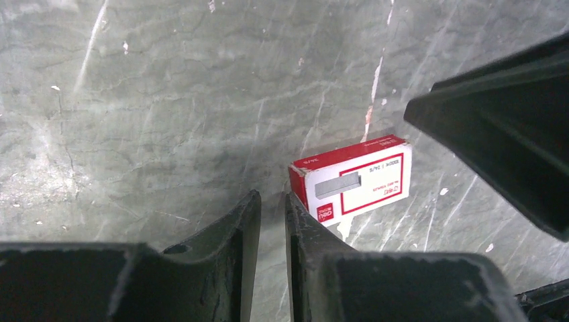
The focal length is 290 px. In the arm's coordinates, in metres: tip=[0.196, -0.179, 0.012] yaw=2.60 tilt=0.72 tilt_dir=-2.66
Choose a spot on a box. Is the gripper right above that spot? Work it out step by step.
Box: at (352, 179)
Where the gripper would land: (265, 190)
Offset right in the image ≈ 0.043 m
Offset up in the image ≈ 0.006 m
Image right, in the arm's axes = (cos(yaw), sin(yaw)) = (cos(2.60), sin(2.60)) = (-0.857, 0.516)
Image up, in the arm's axes = (-sin(yaw), cos(yaw)) = (-0.516, -0.857)
Move = offset right × image right + offset up × image up = 0.043 × (-0.857, 0.516) + 0.006 × (-0.516, -0.857) = (-0.040, 0.017) m
Goal = tip + move = (0.196, -0.179) + (-0.040, 0.017) = (0.156, -0.162) m
Length of the move = √((-0.040)² + 0.017²) = 0.043 m
Lined up (within 0.02 m)? 0.043 ≥ 0.02, so no
